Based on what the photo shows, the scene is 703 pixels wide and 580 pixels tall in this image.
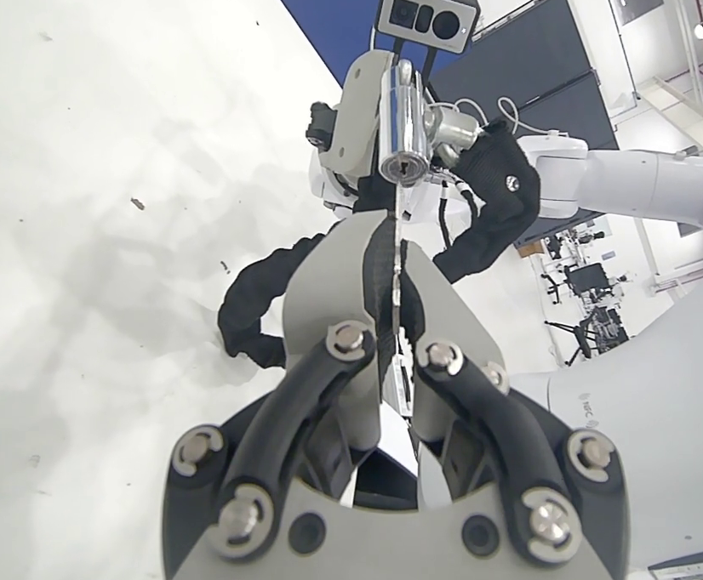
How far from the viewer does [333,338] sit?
9.2cm

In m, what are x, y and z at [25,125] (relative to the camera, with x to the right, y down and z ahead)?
(-0.204, -0.102, 0.256)

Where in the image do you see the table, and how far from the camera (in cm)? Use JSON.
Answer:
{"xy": [46, 131], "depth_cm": 26.6}

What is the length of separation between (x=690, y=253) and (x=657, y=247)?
467 millimetres

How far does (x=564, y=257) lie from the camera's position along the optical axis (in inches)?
203.43

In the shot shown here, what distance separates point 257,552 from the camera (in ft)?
0.199

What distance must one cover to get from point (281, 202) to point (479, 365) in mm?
390

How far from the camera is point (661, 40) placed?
192.65 inches

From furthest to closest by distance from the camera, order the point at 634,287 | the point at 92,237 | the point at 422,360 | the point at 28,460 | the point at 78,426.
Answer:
the point at 634,287
the point at 92,237
the point at 78,426
the point at 28,460
the point at 422,360

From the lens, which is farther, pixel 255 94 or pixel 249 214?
pixel 255 94

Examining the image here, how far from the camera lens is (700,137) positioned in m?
5.107

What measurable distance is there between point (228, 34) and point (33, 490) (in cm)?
48.9

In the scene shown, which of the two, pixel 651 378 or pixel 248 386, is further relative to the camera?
pixel 651 378

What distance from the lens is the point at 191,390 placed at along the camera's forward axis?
29.2cm

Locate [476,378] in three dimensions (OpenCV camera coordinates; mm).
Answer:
(26, 18, 84)

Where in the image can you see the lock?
(402,115)

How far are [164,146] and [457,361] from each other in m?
0.340

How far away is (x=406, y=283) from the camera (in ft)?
0.384

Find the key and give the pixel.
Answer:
(397, 291)

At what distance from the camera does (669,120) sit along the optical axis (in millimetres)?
5281
